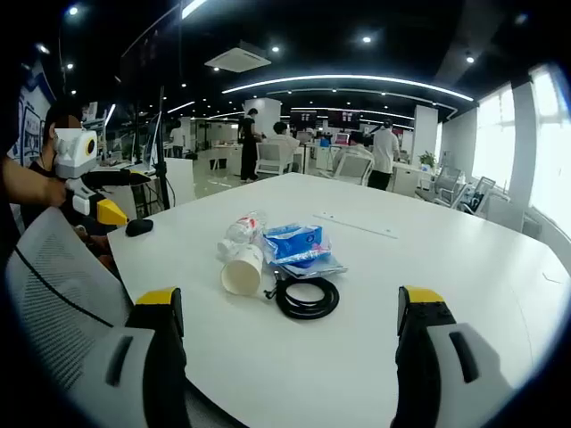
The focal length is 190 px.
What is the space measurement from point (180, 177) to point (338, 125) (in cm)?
269.2

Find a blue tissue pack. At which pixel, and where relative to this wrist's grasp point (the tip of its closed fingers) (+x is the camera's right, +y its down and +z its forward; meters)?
(294, 242), offset (0.002, 0.009, 0.251)

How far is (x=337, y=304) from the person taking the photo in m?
0.28

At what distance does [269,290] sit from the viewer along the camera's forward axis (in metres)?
0.31

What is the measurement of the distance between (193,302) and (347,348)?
25.4cm

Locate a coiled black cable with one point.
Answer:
[307,299]

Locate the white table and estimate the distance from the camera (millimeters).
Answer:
(446, 259), 382 millimeters

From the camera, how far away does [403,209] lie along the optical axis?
0.75 m

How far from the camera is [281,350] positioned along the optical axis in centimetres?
20.1

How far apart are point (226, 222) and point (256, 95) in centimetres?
583.0

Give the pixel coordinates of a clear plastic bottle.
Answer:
(243, 230)

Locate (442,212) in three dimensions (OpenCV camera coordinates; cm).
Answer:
(81.1, 0.6, 74.1)

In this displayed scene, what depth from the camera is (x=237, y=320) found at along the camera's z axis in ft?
0.80

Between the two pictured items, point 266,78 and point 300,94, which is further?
point 300,94

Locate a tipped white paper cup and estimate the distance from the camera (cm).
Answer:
(243, 269), 28.0 cm

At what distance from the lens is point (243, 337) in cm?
21.6

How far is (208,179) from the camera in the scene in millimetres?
3866

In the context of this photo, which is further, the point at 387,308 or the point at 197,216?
the point at 197,216

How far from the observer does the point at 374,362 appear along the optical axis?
17.2cm

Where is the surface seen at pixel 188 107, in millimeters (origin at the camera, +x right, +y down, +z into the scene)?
(-3163, -3303, 4684)

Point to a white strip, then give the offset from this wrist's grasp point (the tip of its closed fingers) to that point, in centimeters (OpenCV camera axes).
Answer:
(357, 226), offset (20.7, -0.9, 44.2)

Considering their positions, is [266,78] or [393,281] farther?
[266,78]

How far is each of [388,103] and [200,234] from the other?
248.49 inches
